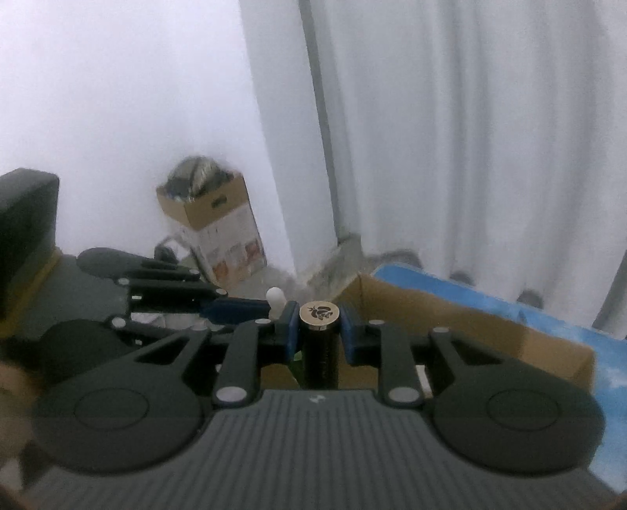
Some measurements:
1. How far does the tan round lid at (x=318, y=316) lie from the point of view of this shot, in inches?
4.6 in
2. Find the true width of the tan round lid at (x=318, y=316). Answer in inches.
0.6 in
